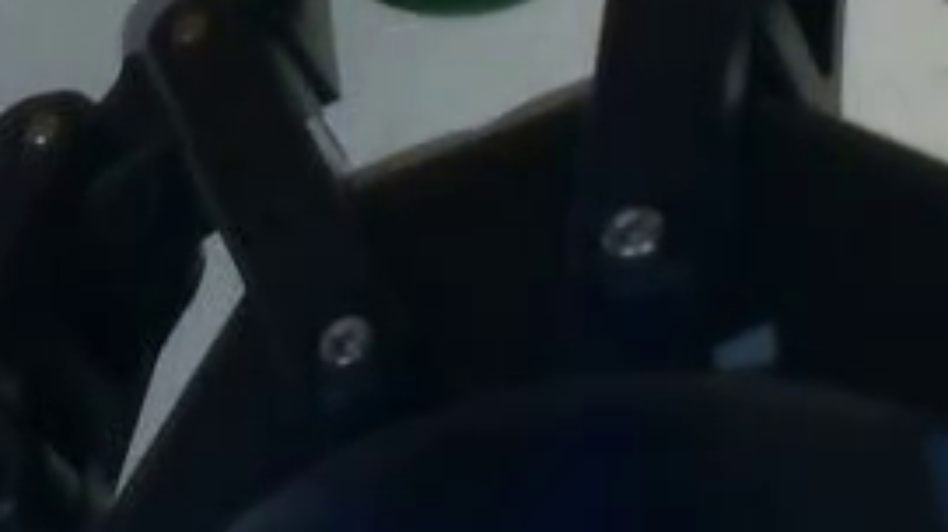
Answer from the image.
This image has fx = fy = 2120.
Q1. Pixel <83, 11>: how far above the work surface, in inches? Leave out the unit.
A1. 0.0

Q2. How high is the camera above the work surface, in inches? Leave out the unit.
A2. 15.3

